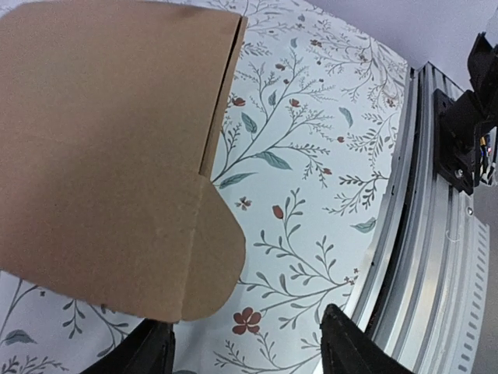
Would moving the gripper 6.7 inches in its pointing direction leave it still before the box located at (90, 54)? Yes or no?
No
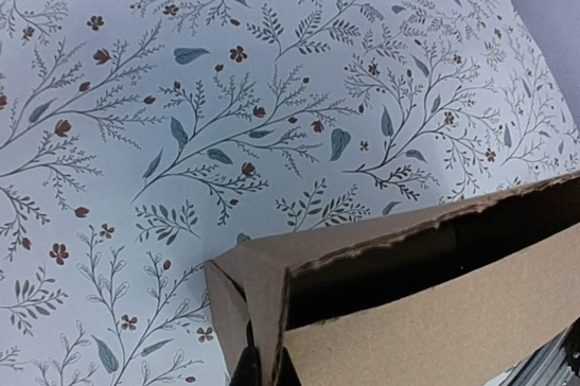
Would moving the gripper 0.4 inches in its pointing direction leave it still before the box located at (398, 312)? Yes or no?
Yes
